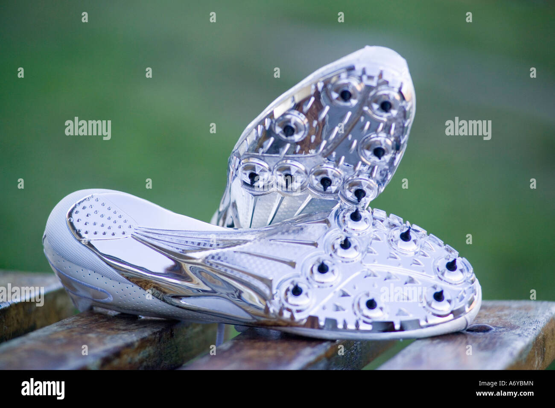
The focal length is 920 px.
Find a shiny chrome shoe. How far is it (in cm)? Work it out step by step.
Pixel: (262, 269)
Edges: (46, 246), (479, 293)
Size in the image = sqrt((479 - 46)^2 + (293 - 246)^2) = 436 px
Physical size: about 27.0 cm
Depth = focal length * physical size / size in the image = 920 * 27.0 / 436 = 57.0 cm
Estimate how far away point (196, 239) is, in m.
0.58
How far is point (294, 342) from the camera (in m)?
0.56
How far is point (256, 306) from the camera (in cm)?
55.7
